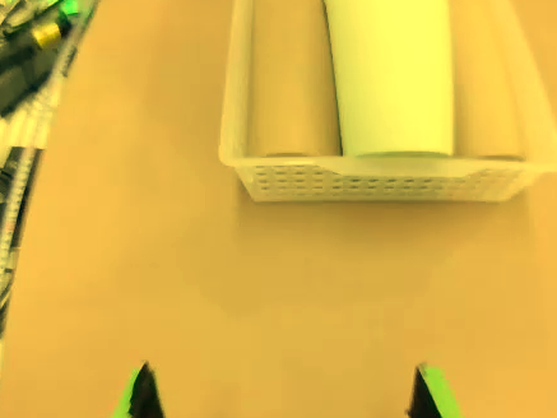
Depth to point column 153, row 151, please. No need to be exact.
It's about 0.36 m away.
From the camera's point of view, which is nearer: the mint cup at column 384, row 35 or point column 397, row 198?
The nearer one is the mint cup at column 384, row 35.
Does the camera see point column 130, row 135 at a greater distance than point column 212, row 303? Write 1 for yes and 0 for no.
1
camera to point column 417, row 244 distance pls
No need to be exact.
Point column 417, row 244 sits about 0.31 m away.
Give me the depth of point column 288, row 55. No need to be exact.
Around 0.29 m.
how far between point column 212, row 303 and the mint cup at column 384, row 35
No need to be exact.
It's about 0.20 m.
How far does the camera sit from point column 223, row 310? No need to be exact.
Its depth is about 0.30 m.
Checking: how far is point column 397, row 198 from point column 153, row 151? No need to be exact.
My estimate is 0.19 m.
